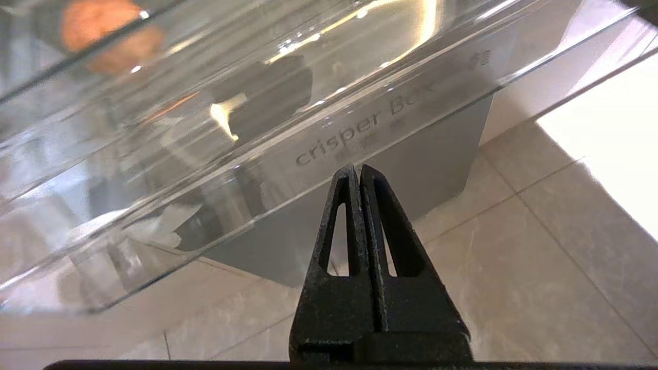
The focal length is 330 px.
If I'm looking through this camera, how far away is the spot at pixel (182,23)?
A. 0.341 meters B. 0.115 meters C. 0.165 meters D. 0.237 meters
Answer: A
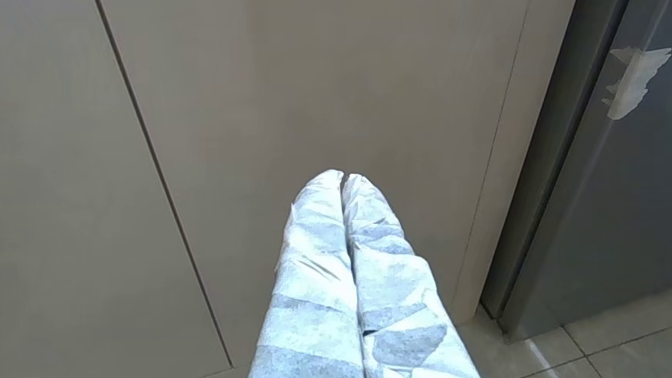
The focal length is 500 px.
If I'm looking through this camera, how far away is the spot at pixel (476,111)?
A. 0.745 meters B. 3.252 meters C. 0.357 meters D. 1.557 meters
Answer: A
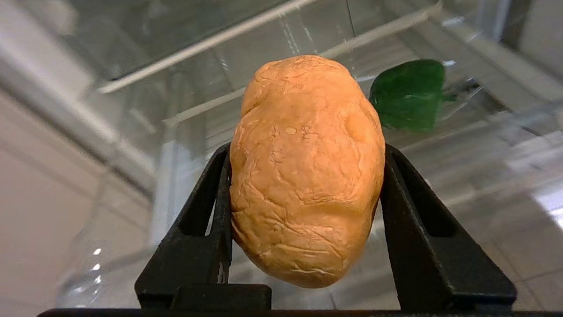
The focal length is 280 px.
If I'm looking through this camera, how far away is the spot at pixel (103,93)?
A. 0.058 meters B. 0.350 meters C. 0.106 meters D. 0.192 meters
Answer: B
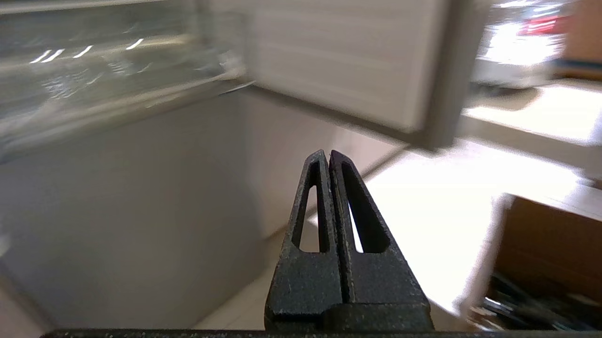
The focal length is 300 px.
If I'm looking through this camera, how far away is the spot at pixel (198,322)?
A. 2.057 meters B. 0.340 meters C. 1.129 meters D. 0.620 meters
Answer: C
